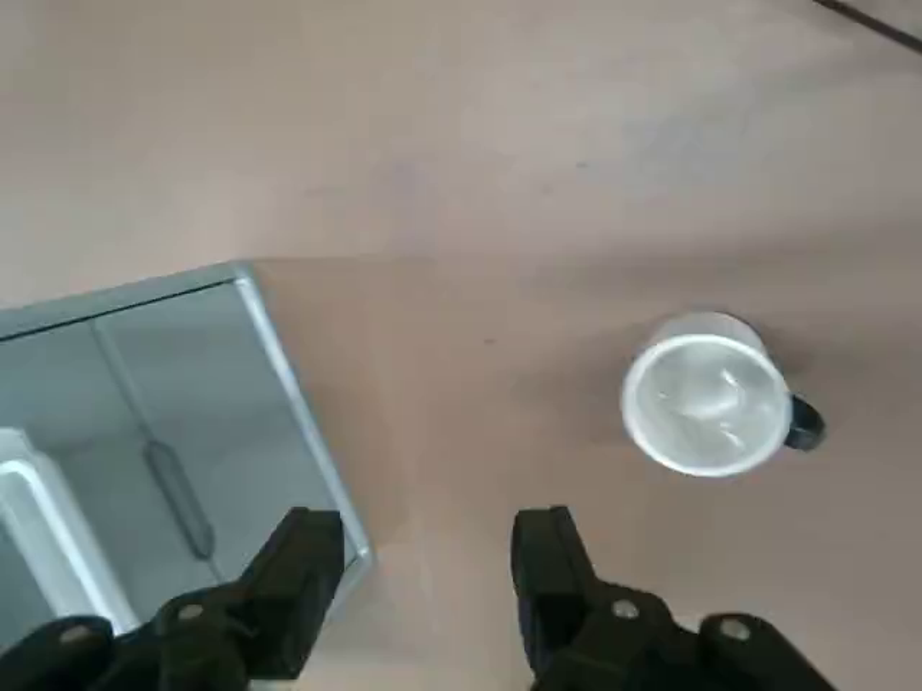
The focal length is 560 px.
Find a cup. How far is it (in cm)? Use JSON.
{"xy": [706, 403], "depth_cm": 42.6}
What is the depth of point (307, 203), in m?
0.51
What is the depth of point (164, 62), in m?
0.52
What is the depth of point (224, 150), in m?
0.53
